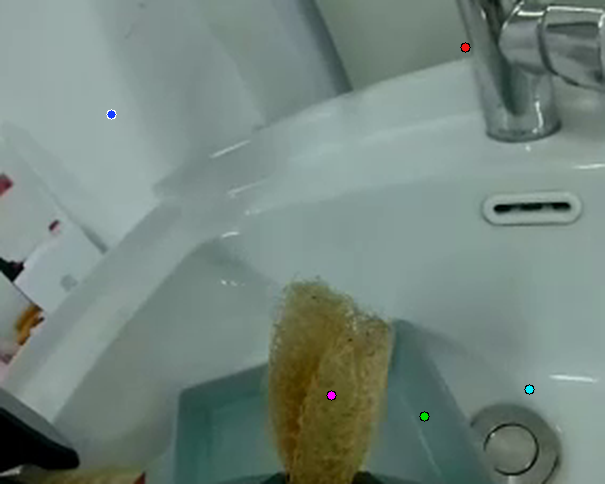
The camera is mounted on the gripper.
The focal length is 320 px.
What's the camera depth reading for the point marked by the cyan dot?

179 mm.

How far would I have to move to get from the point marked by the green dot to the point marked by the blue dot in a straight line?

645 mm.

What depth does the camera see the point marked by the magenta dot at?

94 mm.

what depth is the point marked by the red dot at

344 mm.

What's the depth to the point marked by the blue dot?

530 mm.

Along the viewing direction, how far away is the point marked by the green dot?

192 mm.

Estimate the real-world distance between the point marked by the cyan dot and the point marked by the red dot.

374 mm.

